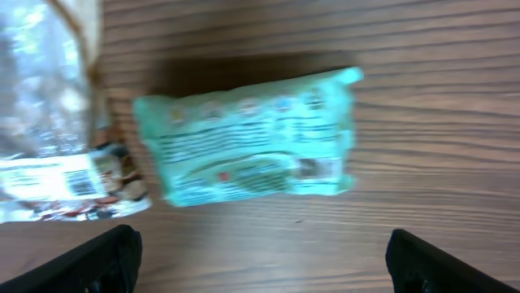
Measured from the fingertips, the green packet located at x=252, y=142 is 6.8 cm away.
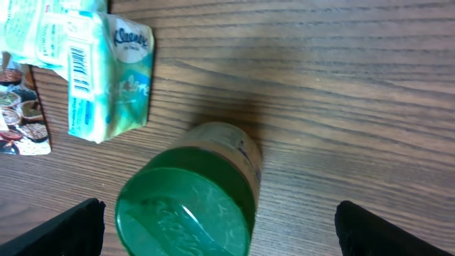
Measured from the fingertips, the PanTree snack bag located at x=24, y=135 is 20.8 cm away.
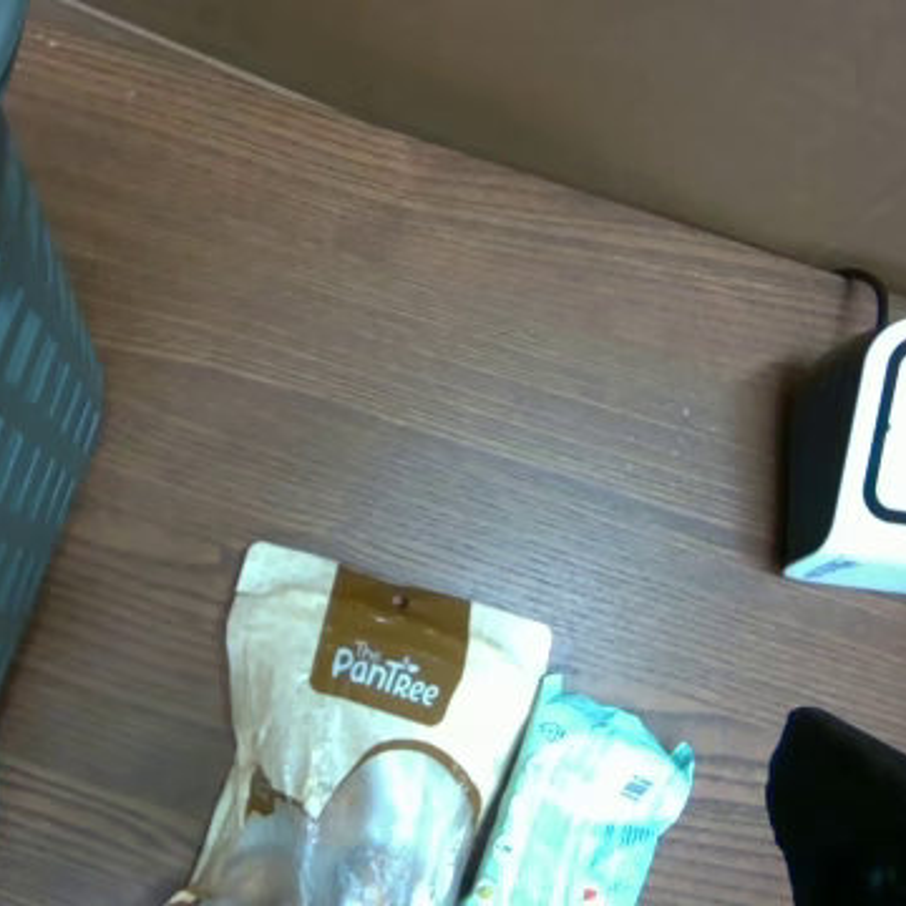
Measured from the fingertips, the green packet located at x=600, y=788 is 32.0 cm away.
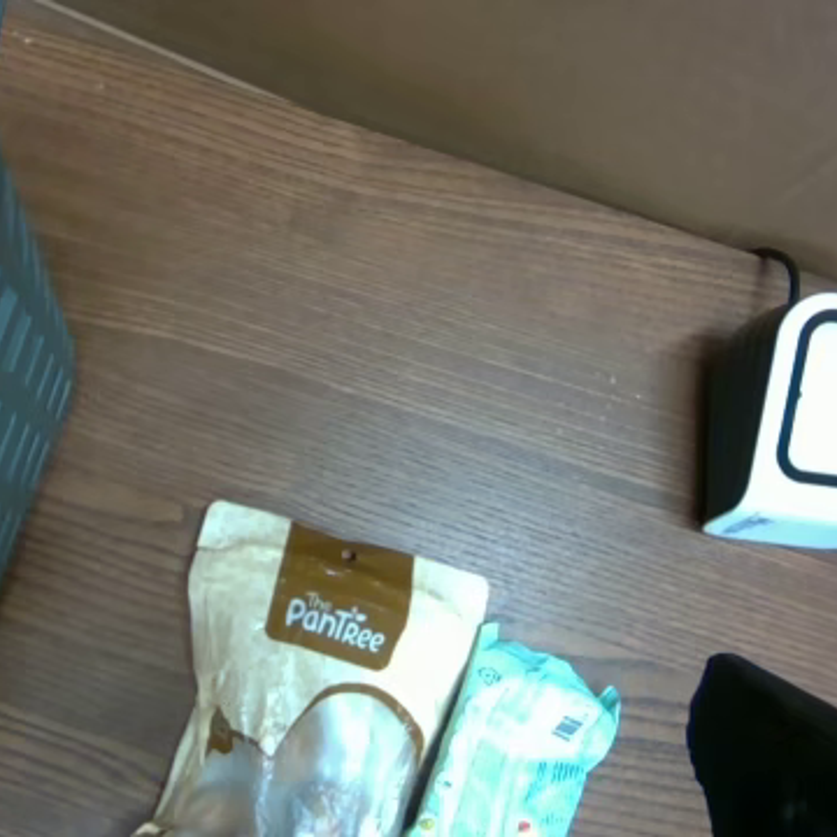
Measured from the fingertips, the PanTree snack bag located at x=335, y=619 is 28.0 cm away.
